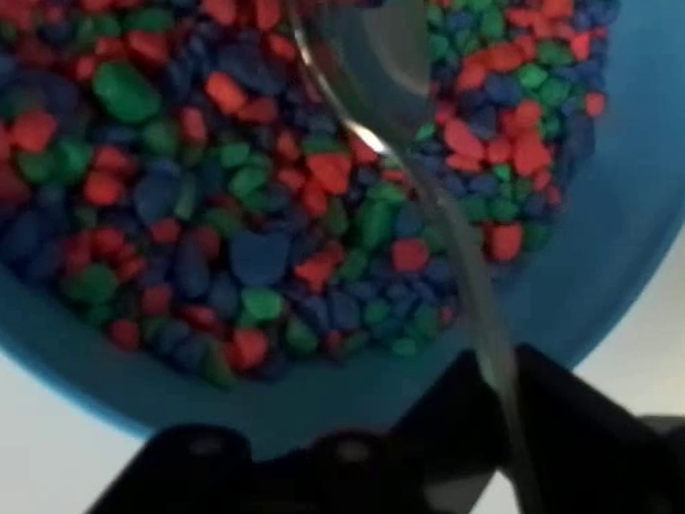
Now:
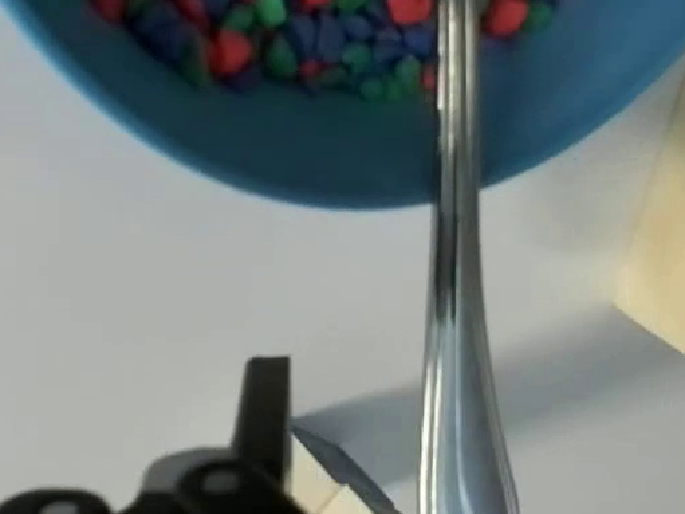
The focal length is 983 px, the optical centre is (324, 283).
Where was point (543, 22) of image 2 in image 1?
[542, 237]
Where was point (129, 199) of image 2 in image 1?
hidden
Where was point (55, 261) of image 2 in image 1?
out of view
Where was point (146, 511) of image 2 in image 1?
on the gripper
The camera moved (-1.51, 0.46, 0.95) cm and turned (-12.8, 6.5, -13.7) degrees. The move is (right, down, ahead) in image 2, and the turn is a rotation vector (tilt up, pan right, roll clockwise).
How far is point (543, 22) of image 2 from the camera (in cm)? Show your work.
Match in image 1: (542, 237)
Lens distortion: small
Without the rotation = (542, 237) rotated by (12.8, -6.5, 13.7) degrees = (464, 57)
Shift in x = 464 - 543 = -79 px
Pixels from centre = 464 - 324 = 140 px
Depth = (focal length * move right - pixels from centre * move ahead) / shift = (983 * (-1.51) - 140 * 0.95) / (-79) = (-1484.33 - 133) / (-79) = -1617.33 / (-79) = 20.5 cm
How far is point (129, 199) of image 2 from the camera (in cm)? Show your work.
Match in image 1: hidden, so can't triangulate
Depth by eye ~ 22.4 cm
